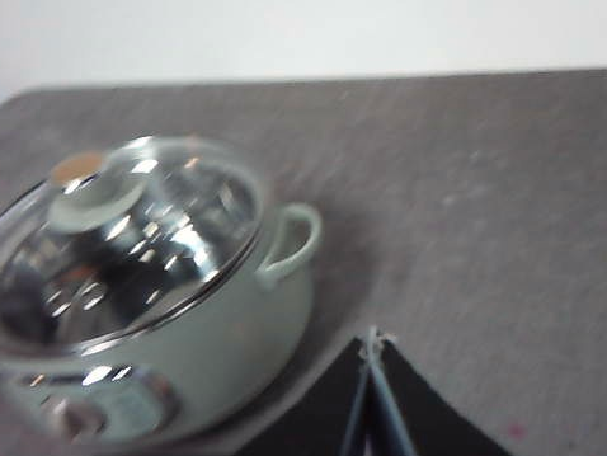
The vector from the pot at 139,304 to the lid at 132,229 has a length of 0.070 m.
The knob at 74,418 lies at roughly 0.372 m from the camera.
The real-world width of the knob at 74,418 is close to 0.039 m.
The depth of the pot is 0.522 m.
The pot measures 0.230 m across.
